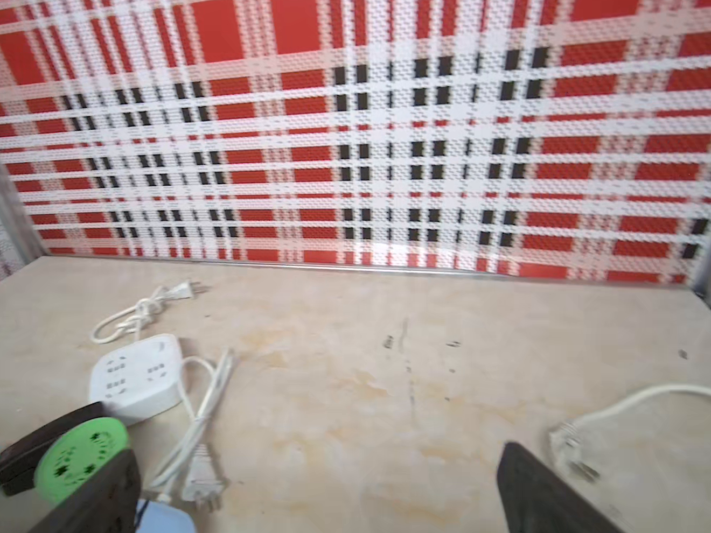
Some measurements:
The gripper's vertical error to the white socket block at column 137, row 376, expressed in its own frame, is 195 millimeters down.
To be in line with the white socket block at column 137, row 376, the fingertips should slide 192 millimeters to the left.
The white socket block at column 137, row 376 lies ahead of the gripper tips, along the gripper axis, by 244 millimeters.
